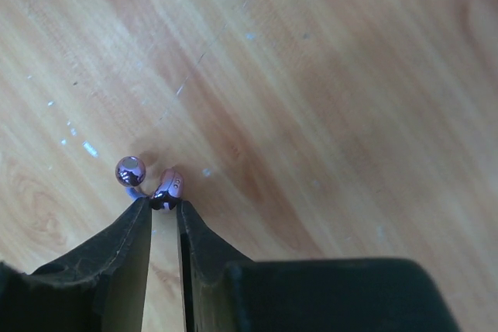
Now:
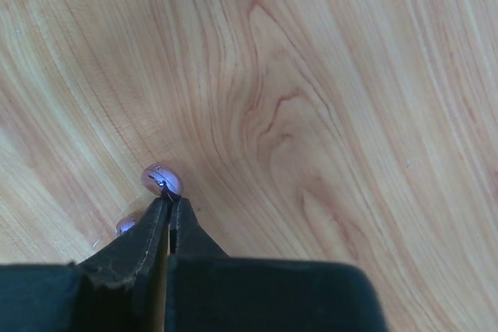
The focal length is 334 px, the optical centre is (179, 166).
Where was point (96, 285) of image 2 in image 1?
on the gripper
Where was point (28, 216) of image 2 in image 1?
[107, 61]
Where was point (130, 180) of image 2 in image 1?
[217, 3]
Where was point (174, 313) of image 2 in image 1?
on the gripper
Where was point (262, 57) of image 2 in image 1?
out of view
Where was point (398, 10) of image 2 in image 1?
out of view
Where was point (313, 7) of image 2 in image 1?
out of view
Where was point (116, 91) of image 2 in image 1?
out of view
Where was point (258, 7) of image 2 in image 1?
out of view
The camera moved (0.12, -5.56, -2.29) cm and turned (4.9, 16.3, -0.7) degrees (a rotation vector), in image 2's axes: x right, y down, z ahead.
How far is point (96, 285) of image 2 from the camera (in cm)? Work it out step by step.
Match in image 1: it moves with the camera, so can't triangulate
Estimated depth ≈ 4.2 cm
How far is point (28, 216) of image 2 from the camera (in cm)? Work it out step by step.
Match in image 1: (107, 61)
Lens distortion: small
Without the rotation = (107, 61) rotated by (-4.9, -16.3, 0.7) degrees = (2, 81)
Disparity in y = 81 − 216 = -135 px
Pixels from centre = 81 − 166 = -85 px
Depth = (focal length × move down − pixels from centre × move ahead) / disparity = (334 × (-5.56) − (-85) × (-2.29)) / (-135) = (-1857.04 − 194.65) / (-135) = -2051.69 / (-135) = 15.2 cm
